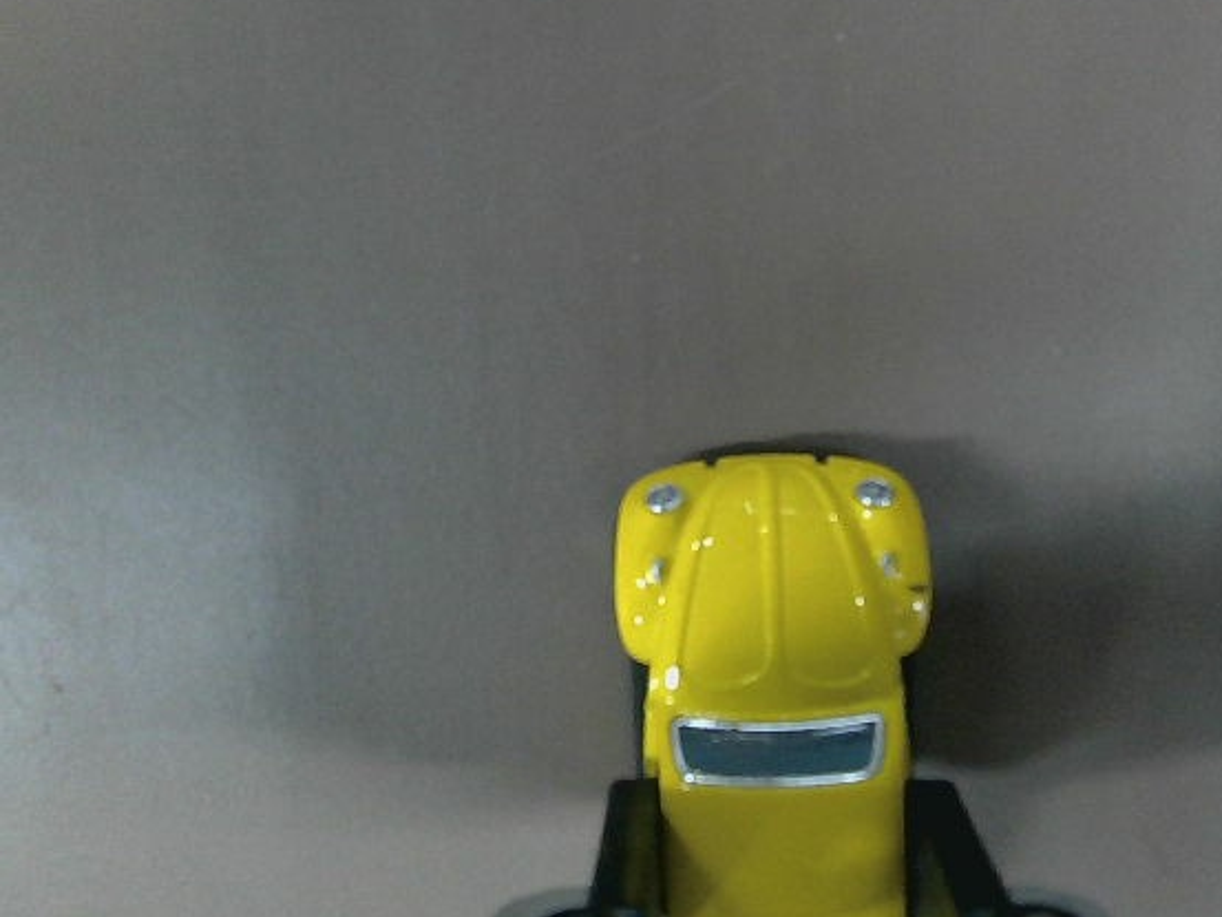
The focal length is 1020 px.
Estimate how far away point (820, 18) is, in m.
0.162
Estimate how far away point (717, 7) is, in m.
0.162
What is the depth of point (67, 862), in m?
0.186
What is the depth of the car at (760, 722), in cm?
15.3
